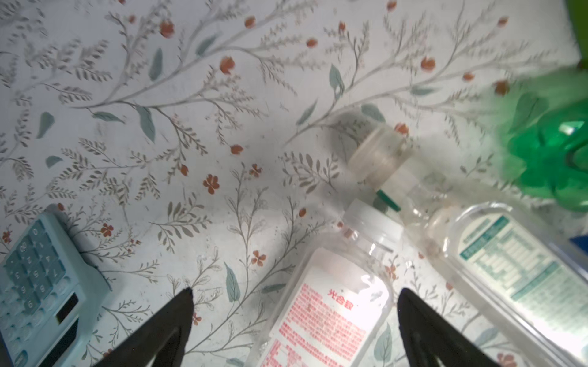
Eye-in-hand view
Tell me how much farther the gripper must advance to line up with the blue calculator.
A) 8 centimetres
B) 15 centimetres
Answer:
A
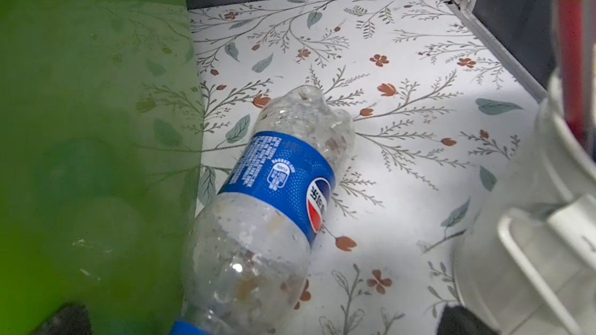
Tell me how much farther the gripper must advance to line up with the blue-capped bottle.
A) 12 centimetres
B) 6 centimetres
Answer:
B
